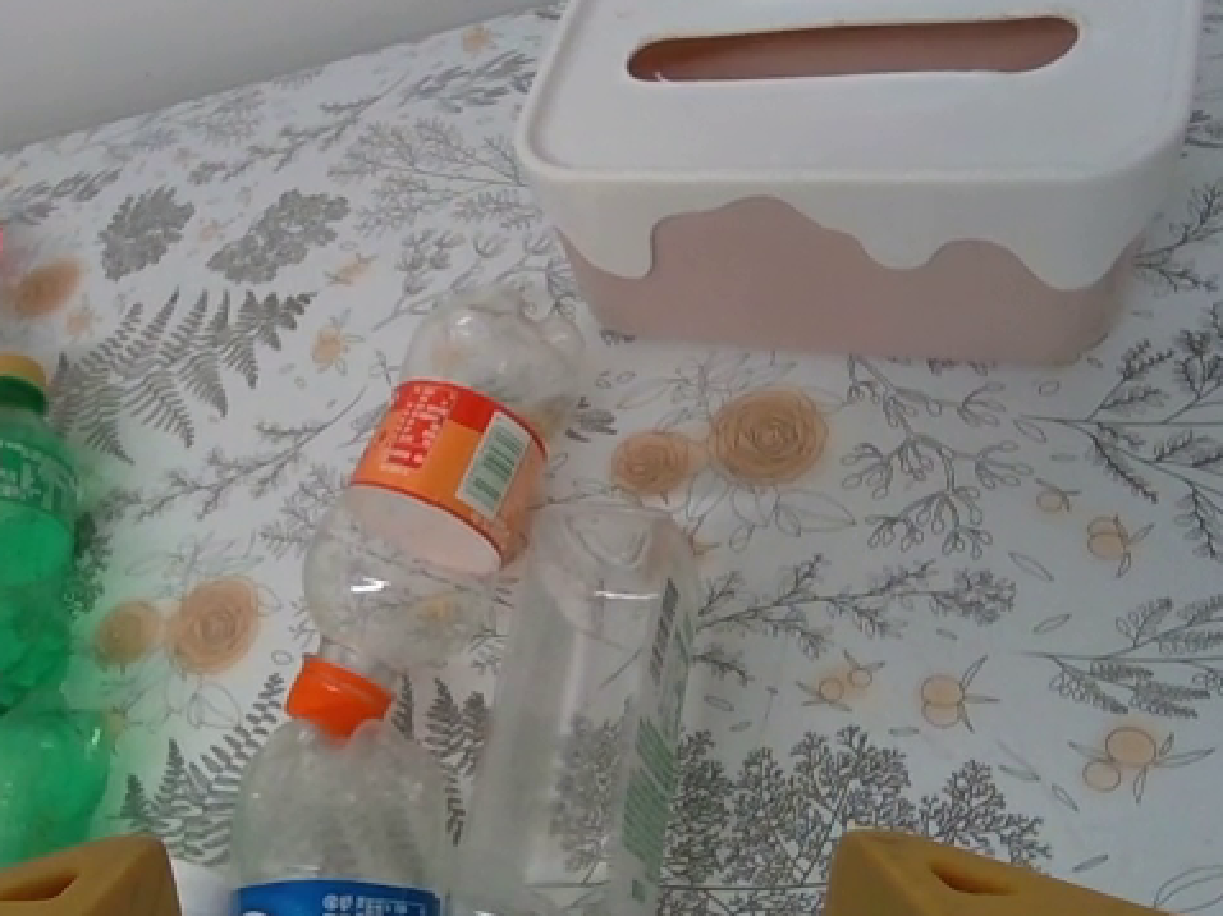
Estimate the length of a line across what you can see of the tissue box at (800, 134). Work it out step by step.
True size ≈ 18.4 cm
Endpoints: (518, 134), (1183, 134)
Size in pixels = 1183 - 518 = 665 px
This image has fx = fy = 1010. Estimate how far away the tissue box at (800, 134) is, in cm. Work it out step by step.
Distance = focal length * true size / size in pixels = 1010 * 18.4 / 665 = 27.9 cm
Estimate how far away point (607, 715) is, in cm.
26.0
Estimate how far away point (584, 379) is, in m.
0.39
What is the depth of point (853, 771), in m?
0.29
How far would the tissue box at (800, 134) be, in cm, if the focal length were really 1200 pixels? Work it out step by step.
Distance = focal length * true size / size in pixels = 1200 * 18.4 / 665 = 33.2 cm
